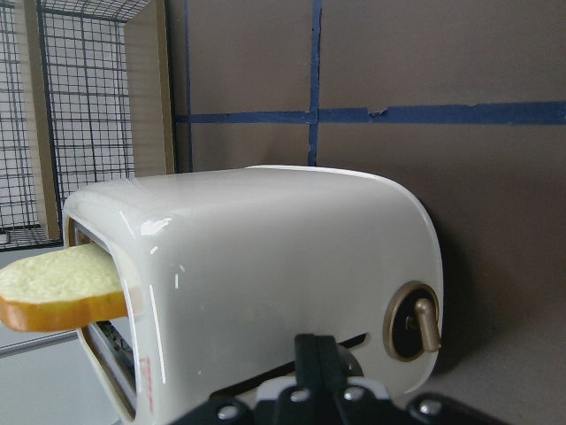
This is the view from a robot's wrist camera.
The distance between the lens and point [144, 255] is 15.5 cm.
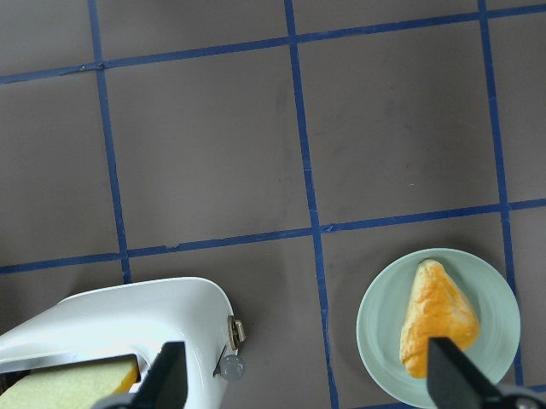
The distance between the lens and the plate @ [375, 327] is 49.7 cm.
